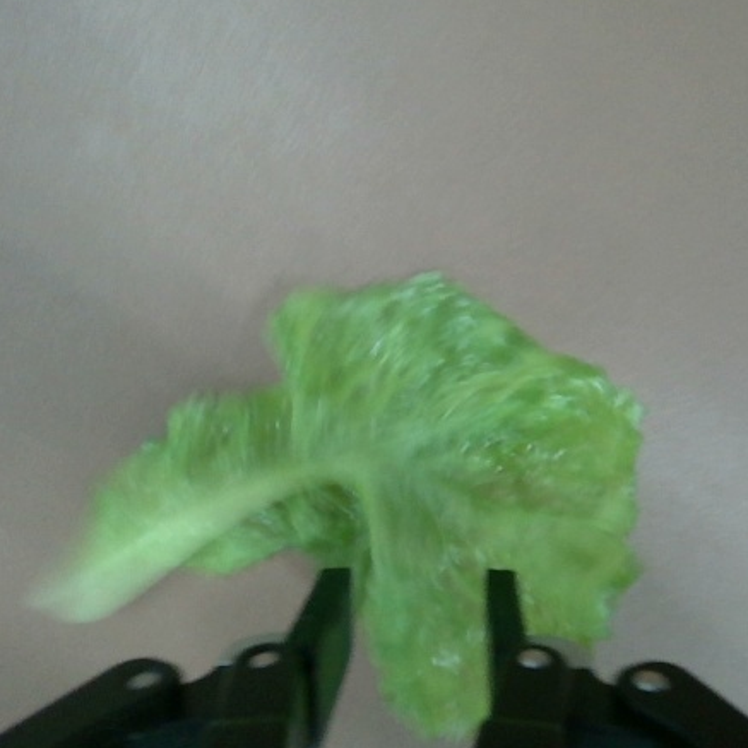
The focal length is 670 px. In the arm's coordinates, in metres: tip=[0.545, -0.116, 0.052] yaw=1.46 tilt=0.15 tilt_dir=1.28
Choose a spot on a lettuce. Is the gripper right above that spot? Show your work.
Lettuce: at (420, 444)
Where the gripper would land: (414, 623)
Offset right in the image ≈ 0.004 m
Offset up in the image ≈ 0.043 m
Image right, in the arm's axes = (cos(yaw), sin(yaw)) = (cos(1.46), sin(1.46)) = (0.111, 0.994)
Image up, in the arm's axes = (-sin(yaw), cos(yaw)) = (-0.994, 0.111)
Move = offset right * image right + offset up * image up = 0.004 * (0.111, 0.994) + 0.043 * (-0.994, 0.111) = (-0.042, 0.009) m
New position = tip + move = (0.545, -0.116) + (-0.042, 0.009) = (0.503, -0.107) m
Distance to move = sqrt((-0.042)^2 + 0.009^2) = 0.043 m
Lined up (within 0.02 m)? 0.043 >= 0.02, so no
